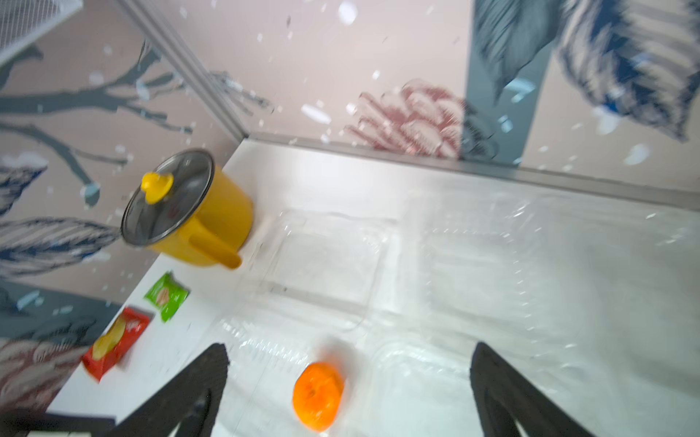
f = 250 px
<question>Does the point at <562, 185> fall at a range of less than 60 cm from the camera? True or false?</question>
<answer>true</answer>
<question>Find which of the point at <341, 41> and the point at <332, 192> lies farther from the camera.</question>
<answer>point at <332, 192></answer>
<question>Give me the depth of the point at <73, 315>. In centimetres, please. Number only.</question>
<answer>47.3</answer>
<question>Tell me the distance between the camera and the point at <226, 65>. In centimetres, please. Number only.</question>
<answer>50.0</answer>
